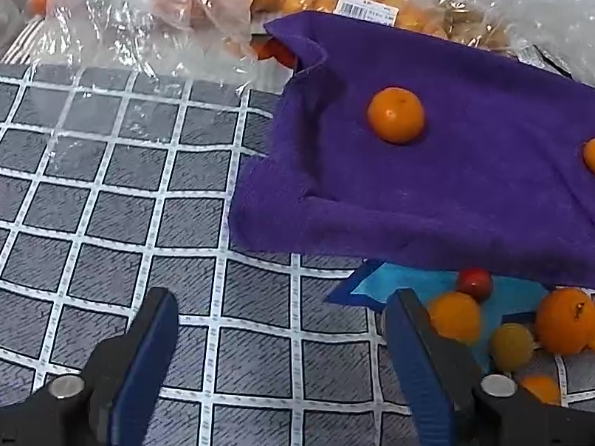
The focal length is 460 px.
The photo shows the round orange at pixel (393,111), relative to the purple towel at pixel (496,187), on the left.
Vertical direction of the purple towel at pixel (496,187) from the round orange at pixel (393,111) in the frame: down
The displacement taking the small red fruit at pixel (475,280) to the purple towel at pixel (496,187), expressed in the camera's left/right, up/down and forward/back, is 0.048 metres to the right, 0.053 metres up and 0.072 metres forward.
